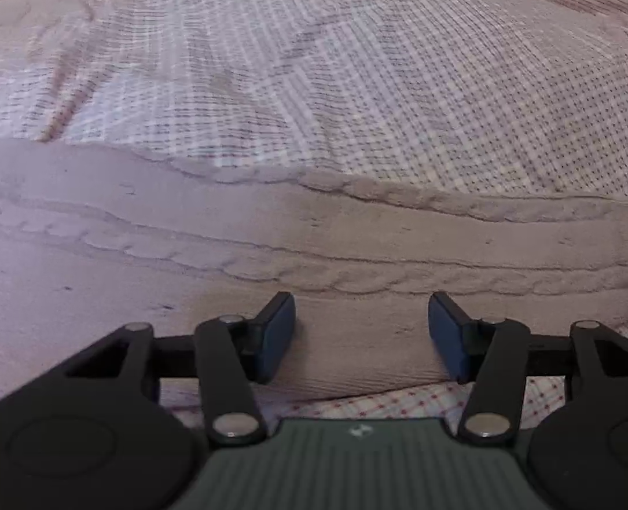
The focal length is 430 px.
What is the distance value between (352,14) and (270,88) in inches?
4.20

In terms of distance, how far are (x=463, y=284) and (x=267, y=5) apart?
31.7cm

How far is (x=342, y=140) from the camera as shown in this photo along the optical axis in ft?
0.81

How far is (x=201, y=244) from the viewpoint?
0.599 ft

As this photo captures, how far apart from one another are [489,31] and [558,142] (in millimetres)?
110

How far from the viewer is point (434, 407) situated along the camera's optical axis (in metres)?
0.14

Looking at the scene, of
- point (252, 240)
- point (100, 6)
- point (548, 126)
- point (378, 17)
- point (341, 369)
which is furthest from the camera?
point (100, 6)

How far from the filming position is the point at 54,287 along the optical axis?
15.9 centimetres

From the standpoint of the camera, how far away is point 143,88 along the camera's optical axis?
27.6cm

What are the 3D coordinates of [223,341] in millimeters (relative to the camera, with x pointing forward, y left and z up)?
(98, 21, -20)

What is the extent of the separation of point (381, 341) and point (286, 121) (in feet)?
0.51

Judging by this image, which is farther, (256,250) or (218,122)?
(218,122)

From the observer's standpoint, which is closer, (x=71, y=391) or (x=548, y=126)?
(x=71, y=391)

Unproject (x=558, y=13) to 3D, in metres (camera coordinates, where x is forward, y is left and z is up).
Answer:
(0.318, -0.232, 0.229)

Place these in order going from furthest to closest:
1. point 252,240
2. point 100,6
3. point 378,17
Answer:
1. point 100,6
2. point 378,17
3. point 252,240

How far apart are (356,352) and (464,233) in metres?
0.08

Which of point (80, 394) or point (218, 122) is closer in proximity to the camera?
point (80, 394)

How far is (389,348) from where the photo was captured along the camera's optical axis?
0.525ft

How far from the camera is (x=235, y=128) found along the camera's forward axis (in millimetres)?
248

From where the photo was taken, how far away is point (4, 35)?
394 mm

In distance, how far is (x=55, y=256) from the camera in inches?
6.72

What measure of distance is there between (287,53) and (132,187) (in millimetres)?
173

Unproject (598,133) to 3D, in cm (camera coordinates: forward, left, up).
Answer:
(22.8, -18.4, 7.5)
